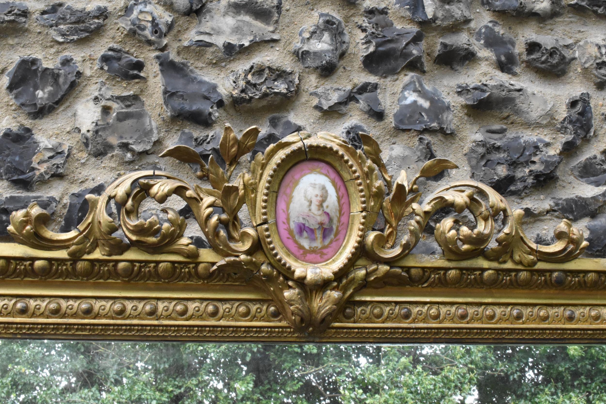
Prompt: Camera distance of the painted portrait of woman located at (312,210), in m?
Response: 1.17

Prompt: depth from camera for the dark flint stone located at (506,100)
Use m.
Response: 1.30

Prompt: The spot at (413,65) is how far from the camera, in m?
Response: 1.29

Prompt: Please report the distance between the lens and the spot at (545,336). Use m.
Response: 1.22

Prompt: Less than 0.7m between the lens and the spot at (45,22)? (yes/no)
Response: no

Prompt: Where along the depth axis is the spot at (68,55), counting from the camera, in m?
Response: 1.22

